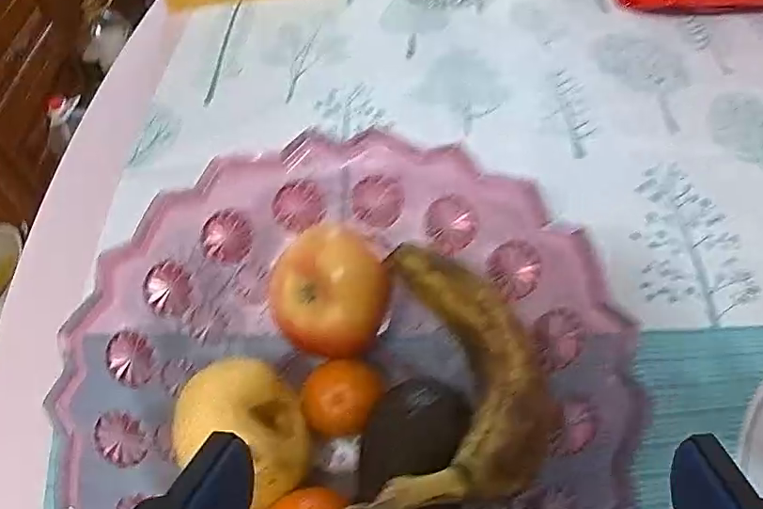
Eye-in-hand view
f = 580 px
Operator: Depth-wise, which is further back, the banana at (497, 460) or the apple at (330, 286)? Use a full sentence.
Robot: Of the banana at (497, 460) and the apple at (330, 286), the camera is farther from the apple.
